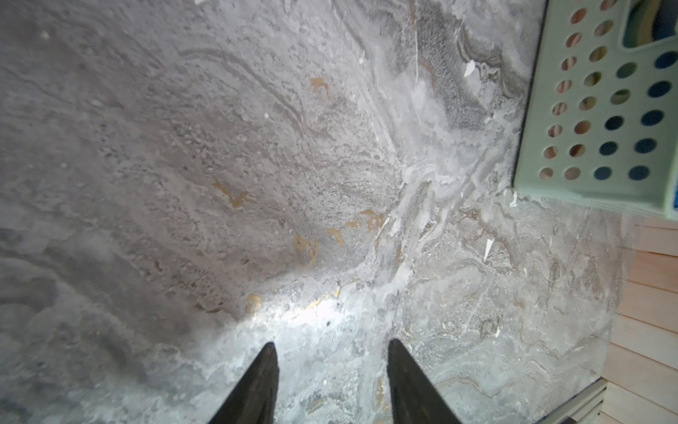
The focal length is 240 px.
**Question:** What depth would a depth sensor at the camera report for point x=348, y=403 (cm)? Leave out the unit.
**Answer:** 15.1

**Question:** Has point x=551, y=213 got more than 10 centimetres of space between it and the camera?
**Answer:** yep

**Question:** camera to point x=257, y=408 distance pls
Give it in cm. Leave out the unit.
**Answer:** 7.0

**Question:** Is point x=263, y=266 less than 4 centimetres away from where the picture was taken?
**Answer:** nope

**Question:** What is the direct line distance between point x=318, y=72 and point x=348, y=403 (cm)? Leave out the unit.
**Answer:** 17.8

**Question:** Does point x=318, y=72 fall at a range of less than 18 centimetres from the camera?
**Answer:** yep

